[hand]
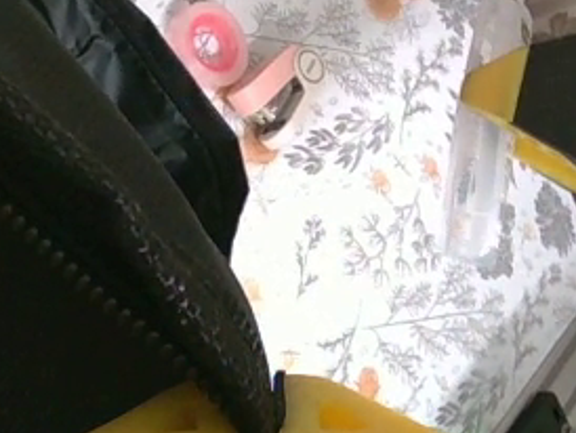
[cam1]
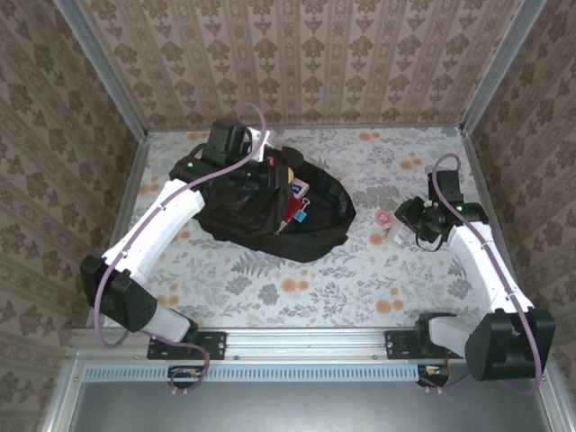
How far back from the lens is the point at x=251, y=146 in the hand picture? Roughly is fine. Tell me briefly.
I'd say 48 cm.
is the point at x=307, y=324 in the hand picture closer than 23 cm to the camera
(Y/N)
N
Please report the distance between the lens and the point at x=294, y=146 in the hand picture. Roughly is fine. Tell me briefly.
The camera is 51 cm from the point at x=294, y=146 in the hand picture.
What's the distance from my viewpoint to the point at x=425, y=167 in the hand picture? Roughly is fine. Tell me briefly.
About 59 cm.
